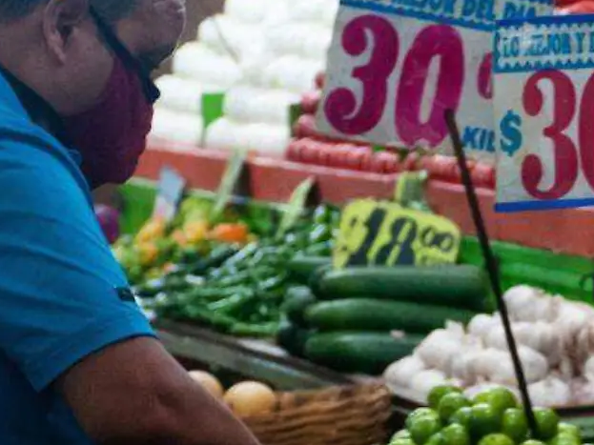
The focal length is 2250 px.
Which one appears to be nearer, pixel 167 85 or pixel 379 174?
pixel 379 174

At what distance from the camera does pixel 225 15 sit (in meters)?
12.5

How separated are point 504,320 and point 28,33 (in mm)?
1910

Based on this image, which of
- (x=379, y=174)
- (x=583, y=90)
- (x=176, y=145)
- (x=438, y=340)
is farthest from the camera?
(x=176, y=145)

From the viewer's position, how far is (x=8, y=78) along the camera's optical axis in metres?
3.13

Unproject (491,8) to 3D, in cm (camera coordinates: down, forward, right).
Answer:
(-53, 559, 48)

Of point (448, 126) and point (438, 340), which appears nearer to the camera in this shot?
point (448, 126)

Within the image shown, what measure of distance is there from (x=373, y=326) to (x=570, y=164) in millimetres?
1993

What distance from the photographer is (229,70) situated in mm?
11765

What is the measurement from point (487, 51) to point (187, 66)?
6.80 metres

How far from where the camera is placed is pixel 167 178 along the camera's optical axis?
1065 cm

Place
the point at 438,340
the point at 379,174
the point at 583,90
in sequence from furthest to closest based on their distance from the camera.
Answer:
1. the point at 379,174
2. the point at 438,340
3. the point at 583,90

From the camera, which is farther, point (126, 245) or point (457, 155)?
point (126, 245)

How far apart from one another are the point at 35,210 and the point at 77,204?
7cm

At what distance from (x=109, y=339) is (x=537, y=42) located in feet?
7.79

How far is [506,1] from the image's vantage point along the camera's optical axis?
5.57 metres

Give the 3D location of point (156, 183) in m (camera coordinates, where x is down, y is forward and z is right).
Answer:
(-0.19, 11.22, -0.69)

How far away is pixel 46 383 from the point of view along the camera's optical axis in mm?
2898

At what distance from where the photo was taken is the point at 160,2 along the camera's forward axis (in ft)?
10.3

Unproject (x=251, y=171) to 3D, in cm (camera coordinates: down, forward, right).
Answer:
(-22, 989, -20)

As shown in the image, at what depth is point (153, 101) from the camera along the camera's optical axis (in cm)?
326

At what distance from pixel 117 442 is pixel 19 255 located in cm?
27

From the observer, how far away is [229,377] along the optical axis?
739 cm
